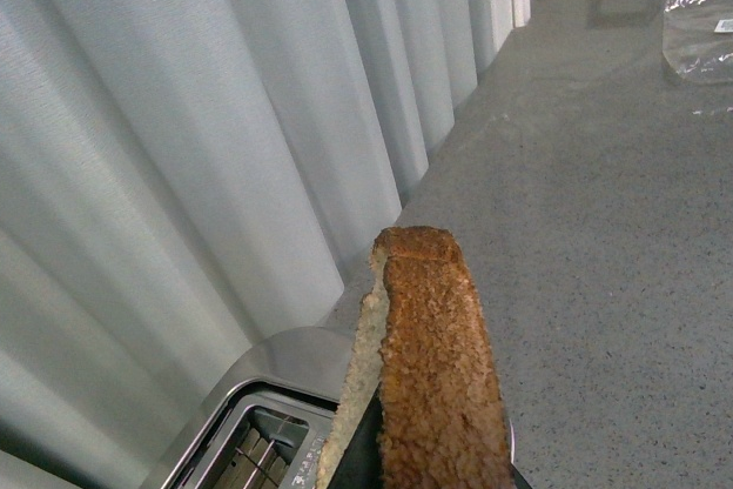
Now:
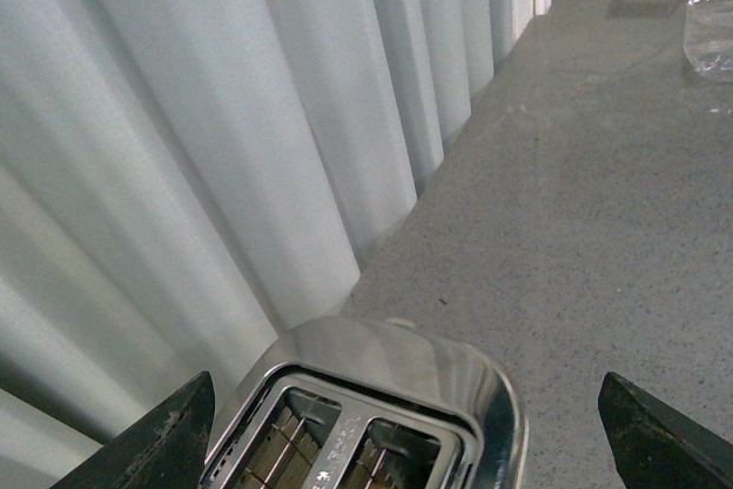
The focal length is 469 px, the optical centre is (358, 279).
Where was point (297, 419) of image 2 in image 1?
[267, 441]
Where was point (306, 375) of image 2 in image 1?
[272, 392]
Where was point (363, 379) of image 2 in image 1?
[333, 394]
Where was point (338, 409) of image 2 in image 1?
[306, 429]
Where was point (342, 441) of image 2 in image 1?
[308, 464]
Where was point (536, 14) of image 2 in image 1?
[516, 26]
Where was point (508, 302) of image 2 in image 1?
[496, 311]
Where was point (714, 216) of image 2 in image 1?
[705, 216]
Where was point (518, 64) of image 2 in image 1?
[500, 74]
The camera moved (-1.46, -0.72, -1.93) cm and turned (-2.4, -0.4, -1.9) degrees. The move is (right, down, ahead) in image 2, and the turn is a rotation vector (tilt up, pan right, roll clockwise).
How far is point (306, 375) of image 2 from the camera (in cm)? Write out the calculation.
In image 1: (272, 392)
Lens distortion: small
With the camera's turn undone = (272, 392) rotated by (2.4, 0.4, 1.9) degrees = (273, 368)
Shift in x = 273 - 306 = -33 px
Pixels from centre = 273 - 358 = -85 px
Depth = (focal length * move right - pixels from centre * move ahead) / shift = (469 * (-1.46) - (-85) * (-1.93)) / (-33) = (-684.74 - 164.05) / (-33) = -848.79 / (-33) = 25.7 cm
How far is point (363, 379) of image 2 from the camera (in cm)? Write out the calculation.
In image 1: (333, 394)
Lens distortion: small
With the camera's turn undone = (333, 394) rotated by (2.4, 0.4, 1.9) degrees = (333, 373)
Shift in x = 333 - 363 = -30 px
Pixels from centre = 333 - 358 = -25 px
Depth = (focal length * move right - pixels from centre * move ahead) / shift = (469 * (-1.46) - (-25) * (-1.93)) / (-30) = (-684.74 - 48.25) / (-30) = -732.99 / (-30) = 24.4 cm
